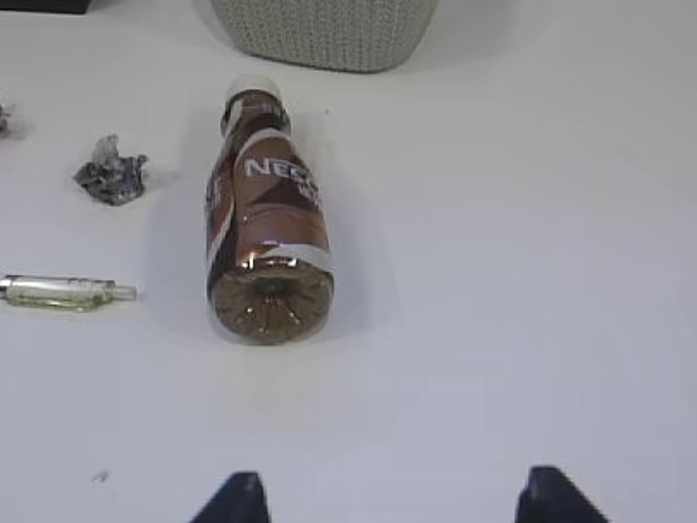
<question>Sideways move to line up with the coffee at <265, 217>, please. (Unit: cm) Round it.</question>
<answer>5 left</answer>
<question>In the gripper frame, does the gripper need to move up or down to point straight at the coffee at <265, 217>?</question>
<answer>down</answer>
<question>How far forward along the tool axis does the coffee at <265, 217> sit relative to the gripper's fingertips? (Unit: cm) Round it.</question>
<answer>26</answer>
